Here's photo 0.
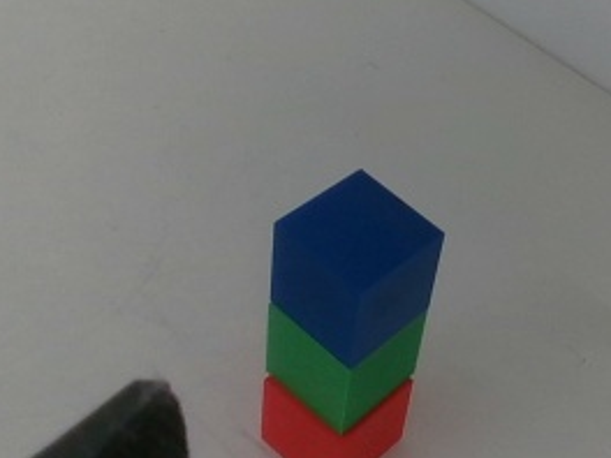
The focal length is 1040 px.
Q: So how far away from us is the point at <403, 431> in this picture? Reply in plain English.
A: The point at <403, 431> sits 21.2 in from the camera.
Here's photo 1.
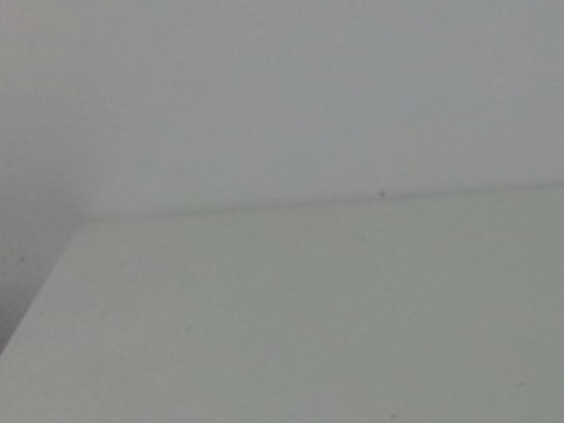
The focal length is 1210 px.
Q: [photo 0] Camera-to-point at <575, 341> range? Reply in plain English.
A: The point at <575, 341> has a depth from the camera of 23.2 in.
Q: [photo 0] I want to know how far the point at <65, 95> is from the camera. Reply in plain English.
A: The camera is separated from the point at <65, 95> by 27.2 in.
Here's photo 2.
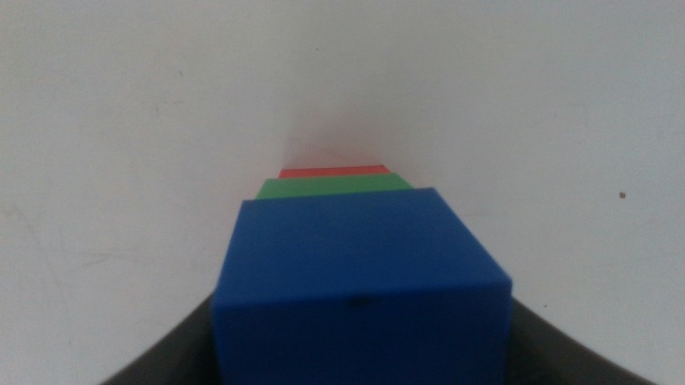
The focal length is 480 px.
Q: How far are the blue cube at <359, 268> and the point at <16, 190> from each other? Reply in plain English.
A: Going straight from the blue cube at <359, 268> to the point at <16, 190> covers 7.8 in.
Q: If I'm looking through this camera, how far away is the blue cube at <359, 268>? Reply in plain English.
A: Measured from the camera, the blue cube at <359, 268> is 4.0 in away.
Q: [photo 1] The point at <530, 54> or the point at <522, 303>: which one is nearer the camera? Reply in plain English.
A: Comparing the point at <530, 54> and the point at <522, 303>, the smaller distance from the camera belongs to the point at <522, 303>.
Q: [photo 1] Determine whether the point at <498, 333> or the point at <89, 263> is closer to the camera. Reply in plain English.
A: Comparing the point at <498, 333> with the point at <89, 263>, the nearer to the camera is the point at <498, 333>.
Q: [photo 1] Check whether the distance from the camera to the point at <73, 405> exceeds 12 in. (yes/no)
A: Yes.
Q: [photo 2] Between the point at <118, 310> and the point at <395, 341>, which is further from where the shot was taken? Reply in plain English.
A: As for the point at <395, 341> and the point at <118, 310>, the farther away is the point at <118, 310>.
